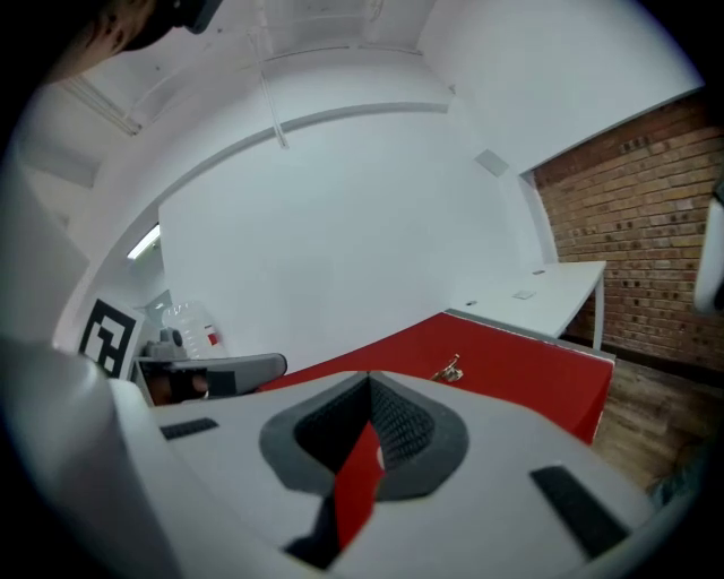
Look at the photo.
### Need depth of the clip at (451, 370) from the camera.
Roughly 44.7 centimeters.

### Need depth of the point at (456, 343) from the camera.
Roughly 60.4 centimeters.

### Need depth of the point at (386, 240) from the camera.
Roughly 90.0 centimeters.

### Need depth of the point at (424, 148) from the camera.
Roughly 91.1 centimeters.

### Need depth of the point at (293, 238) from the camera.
Roughly 83.4 centimeters.

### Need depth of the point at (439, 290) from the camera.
Roughly 94.9 centimeters.

